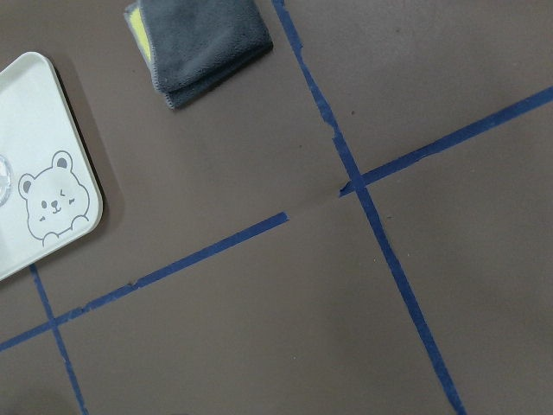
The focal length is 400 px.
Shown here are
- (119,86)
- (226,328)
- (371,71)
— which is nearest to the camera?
(371,71)

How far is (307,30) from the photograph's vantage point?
358 millimetres

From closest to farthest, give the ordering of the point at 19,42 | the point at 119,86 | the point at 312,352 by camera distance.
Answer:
the point at 312,352 < the point at 119,86 < the point at 19,42

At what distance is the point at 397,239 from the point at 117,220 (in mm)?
295

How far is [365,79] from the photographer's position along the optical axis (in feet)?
1.121

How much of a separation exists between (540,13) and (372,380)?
12.67 inches

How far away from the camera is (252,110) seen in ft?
1.240

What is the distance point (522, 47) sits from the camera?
0.301 metres

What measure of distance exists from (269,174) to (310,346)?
16.3 cm

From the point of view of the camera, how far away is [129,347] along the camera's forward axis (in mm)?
439

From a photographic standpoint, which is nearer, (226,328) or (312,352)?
(312,352)

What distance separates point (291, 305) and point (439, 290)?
0.130 metres

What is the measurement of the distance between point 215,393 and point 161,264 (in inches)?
5.62

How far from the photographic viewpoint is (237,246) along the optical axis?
1.276ft

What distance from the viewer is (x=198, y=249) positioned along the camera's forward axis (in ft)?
1.326

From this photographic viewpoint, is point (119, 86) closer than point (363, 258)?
No

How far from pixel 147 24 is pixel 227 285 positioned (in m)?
0.272

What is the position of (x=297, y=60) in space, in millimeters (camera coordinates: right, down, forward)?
(18, -131, 361)

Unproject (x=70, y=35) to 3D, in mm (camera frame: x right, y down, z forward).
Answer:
(-235, -194, 452)

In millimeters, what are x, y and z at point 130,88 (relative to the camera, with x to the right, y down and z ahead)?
(-156, -125, 426)

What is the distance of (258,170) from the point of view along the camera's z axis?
0.378m

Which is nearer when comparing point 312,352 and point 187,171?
point 312,352

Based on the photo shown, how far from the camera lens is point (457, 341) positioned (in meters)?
0.324
